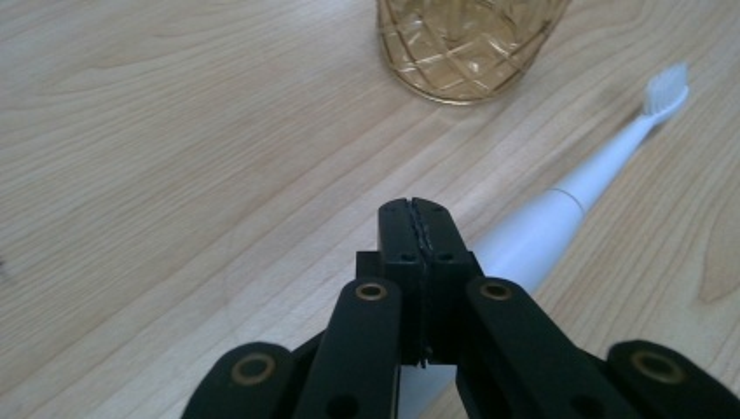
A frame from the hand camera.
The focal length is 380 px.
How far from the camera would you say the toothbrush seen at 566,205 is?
about 14.2 centimetres
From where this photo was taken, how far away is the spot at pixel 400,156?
about 15.4 centimetres
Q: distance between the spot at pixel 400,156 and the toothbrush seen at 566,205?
about 6.6 centimetres
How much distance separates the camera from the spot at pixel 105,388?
about 12.0 centimetres
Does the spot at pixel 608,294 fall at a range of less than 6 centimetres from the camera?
no
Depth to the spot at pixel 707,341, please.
about 13.0 centimetres
